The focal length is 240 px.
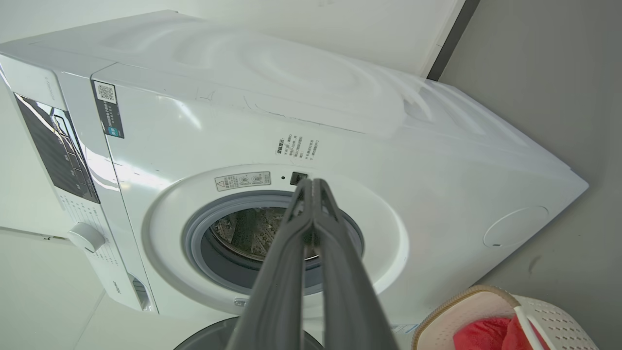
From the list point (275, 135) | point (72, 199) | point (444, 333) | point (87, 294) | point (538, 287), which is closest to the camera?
point (275, 135)

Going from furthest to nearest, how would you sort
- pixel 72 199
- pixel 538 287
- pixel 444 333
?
pixel 444 333, pixel 538 287, pixel 72 199

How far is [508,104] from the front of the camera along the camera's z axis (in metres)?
0.569

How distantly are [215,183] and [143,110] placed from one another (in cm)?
13.3

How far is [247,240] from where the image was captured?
2.486ft

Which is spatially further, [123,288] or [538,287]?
[123,288]

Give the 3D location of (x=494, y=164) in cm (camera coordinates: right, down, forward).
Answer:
(26.0, -1.1, 32.9)

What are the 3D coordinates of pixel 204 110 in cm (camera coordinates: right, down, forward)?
(-11.8, -6.9, 26.6)

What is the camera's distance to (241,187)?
14.31 inches

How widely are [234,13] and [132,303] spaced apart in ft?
2.780

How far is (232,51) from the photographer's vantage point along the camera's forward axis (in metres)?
0.442

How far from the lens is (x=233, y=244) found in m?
0.627

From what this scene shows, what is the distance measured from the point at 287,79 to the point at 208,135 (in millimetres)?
170

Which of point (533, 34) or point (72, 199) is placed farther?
point (533, 34)

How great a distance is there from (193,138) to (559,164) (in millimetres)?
604

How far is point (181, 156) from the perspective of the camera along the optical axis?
303 mm

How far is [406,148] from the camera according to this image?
11.99 inches

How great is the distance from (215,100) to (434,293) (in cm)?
61.2

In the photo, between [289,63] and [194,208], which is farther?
[289,63]

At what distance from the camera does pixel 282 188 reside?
36.9 cm

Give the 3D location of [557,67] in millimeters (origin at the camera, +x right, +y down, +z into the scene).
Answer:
(510, -216, 463)

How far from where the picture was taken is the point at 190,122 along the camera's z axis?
0.900ft

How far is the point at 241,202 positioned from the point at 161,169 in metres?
0.122
